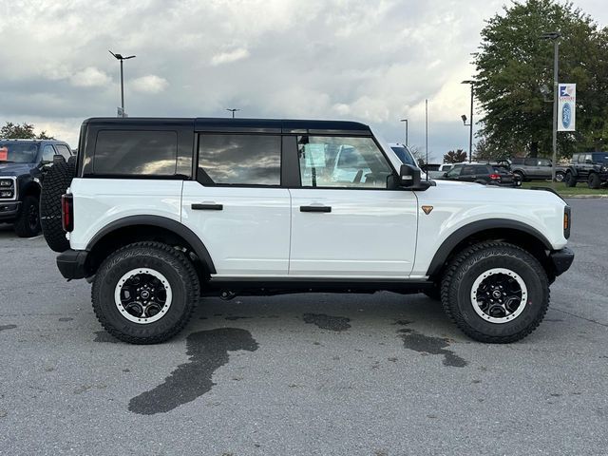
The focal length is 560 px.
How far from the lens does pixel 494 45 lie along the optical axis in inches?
1594

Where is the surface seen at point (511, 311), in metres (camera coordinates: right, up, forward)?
(1.68, -0.67, 4.52)

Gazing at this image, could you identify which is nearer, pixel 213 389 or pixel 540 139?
pixel 213 389

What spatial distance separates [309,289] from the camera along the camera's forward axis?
4605 mm

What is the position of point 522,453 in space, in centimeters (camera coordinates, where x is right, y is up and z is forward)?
(111, -115, 284)

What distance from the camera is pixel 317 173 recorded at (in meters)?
4.55

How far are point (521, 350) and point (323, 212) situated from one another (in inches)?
75.3

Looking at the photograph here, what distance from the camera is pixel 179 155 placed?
177 inches

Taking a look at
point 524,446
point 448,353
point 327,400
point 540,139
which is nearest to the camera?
point 524,446

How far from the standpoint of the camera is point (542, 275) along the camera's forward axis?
4480 mm

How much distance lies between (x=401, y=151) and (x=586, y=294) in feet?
20.5

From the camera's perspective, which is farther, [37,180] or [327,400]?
[37,180]

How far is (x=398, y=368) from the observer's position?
403 cm

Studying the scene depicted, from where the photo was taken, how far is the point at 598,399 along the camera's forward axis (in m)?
3.48

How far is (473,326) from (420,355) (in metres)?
0.55

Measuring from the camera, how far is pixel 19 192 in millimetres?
10281

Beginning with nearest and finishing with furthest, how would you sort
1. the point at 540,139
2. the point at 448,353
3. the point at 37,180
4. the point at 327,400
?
the point at 327,400 → the point at 448,353 → the point at 37,180 → the point at 540,139

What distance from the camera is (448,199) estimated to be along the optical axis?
4.52 m

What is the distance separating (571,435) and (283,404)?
162cm

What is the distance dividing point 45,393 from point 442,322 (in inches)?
133

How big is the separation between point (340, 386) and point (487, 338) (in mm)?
1507

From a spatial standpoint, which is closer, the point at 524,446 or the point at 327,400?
the point at 524,446

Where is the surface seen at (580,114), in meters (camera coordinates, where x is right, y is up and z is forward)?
(18.08, 7.41, 36.41)
